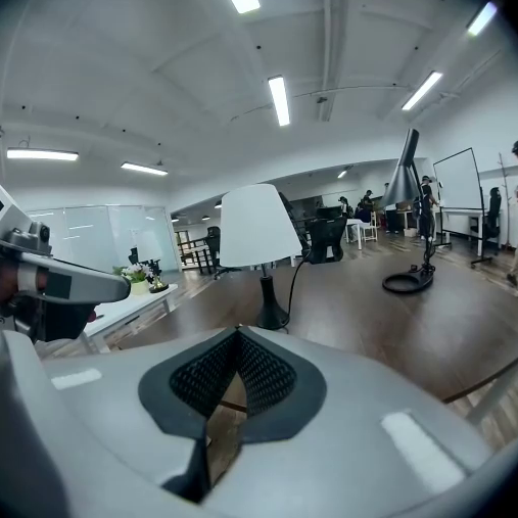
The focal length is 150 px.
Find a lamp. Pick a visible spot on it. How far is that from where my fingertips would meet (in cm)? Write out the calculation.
Where the fingertips would meet: pixel (233, 326), depth ≈ 10.7 cm
Lamp: pixel (259, 226), depth ≈ 31.7 cm
Forward = object depth − fingertip depth = 31.7 − 10.7 = 21.0 cm
Right of the fingertips ≈ 4.0 cm
Down from the fingertips ≈ -11.0 cm
Straight-line distance = √(forward² + right² + down²) = √(21.0² + 4.0² + (-11.0)²) = 24.0 cm
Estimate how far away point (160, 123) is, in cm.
233.6
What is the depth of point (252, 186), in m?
0.33
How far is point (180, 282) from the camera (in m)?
3.56
